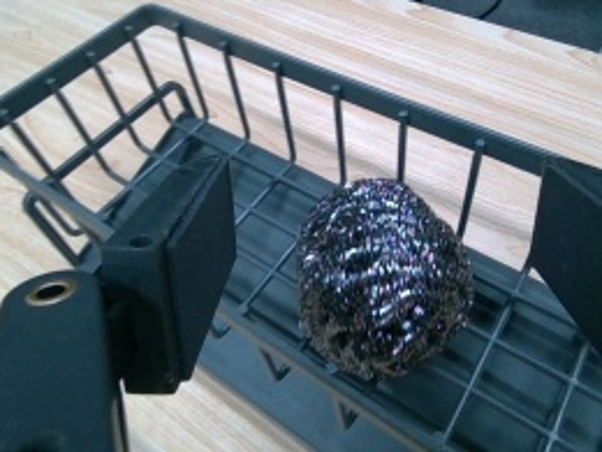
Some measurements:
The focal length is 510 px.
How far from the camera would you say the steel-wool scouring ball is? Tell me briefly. Seen from the camera, the steel-wool scouring ball lies at a depth of 13.3 cm.
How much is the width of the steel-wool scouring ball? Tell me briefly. The steel-wool scouring ball is roughly 4.9 cm across.
